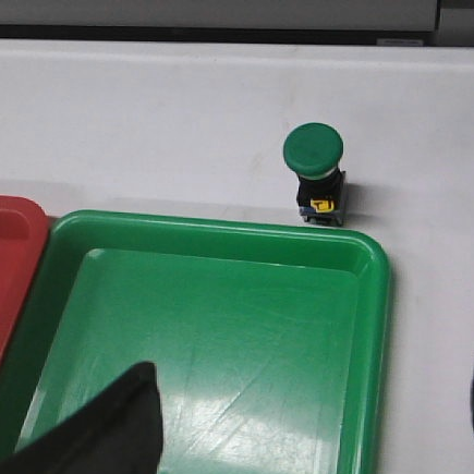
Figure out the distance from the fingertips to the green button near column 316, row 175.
It measures 229 millimetres.
